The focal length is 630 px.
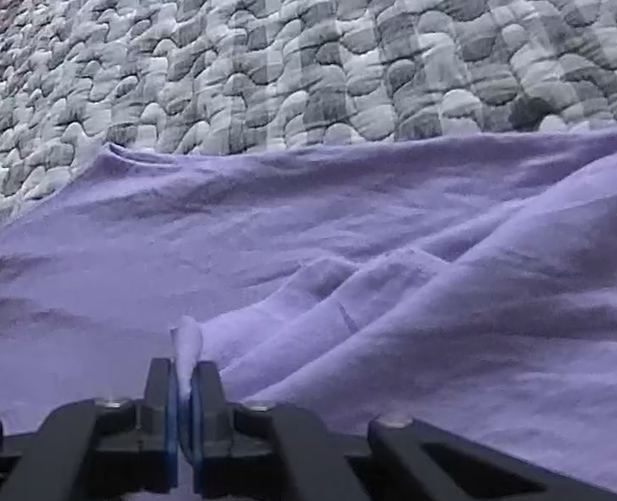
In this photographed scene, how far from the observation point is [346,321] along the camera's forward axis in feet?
0.550

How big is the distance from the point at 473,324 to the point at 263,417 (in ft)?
0.257

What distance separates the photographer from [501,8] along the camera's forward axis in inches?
9.34

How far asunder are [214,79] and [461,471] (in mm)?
242

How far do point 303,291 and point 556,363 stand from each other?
77 millimetres

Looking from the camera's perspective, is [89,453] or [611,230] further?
[611,230]

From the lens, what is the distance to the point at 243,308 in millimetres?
204

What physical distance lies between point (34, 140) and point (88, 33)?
8.7 cm

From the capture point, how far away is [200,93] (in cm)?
28.6

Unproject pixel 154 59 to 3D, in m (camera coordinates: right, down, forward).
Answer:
(-0.080, -0.103, 0.318)

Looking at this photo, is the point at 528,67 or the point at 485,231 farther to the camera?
the point at 528,67

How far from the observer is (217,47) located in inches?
11.84

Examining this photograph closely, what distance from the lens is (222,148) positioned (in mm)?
260

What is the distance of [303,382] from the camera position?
0.513 feet

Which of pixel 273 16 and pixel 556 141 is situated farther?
pixel 273 16

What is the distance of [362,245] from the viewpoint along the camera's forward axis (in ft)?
0.654

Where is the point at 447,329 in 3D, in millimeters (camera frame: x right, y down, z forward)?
(37, 20, 161)

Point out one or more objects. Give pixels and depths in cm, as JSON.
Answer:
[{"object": "lilac garment", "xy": [473, 288], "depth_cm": 16.1}]
